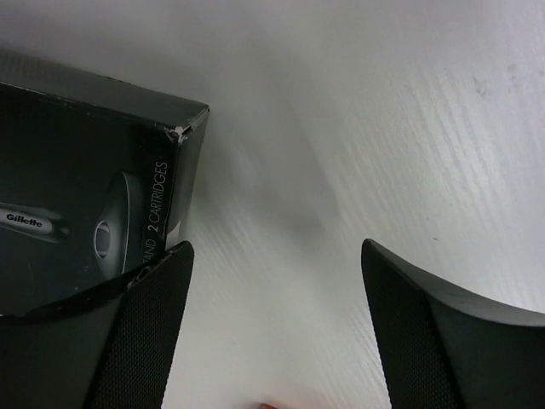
**In this picture, how far from the camera is the spot at pixel x=521, y=22 (cm)? Use a full sentence.**
The distance between the lens and the spot at pixel x=521, y=22 is 13.1cm.

**Is the spot at pixel x=91, y=131 nearer the camera than the spot at pixel x=452, y=73, or is it the reverse? Use a full sentence.**
Between the spot at pixel x=452, y=73 and the spot at pixel x=91, y=131, the nearer to the camera turns out to be the spot at pixel x=91, y=131.

**If you measured from the camera, would the spot at pixel x=427, y=316 or the spot at pixel x=340, y=113 be closer? Use a full sentence.**
In the depth comparison of the spot at pixel x=427, y=316 and the spot at pixel x=340, y=113, the closer one is the spot at pixel x=427, y=316.

**i need the depth for the spot at pixel x=129, y=254
(in cm) Use a full sentence.**
From the lens, the spot at pixel x=129, y=254 is about 12.1cm away.

**Compute the depth of the spot at pixel x=70, y=351 in camera coordinates. (in cm) Use a full sentence.**
The camera sees the spot at pixel x=70, y=351 at a depth of 6.1cm.

**What's the straight distance from the spot at pixel x=129, y=254 over to the spot at pixel x=521, y=22 (cm)? Use a full sentence.**
The estimated distance from the spot at pixel x=521, y=22 to the spot at pixel x=129, y=254 is 17.6cm.

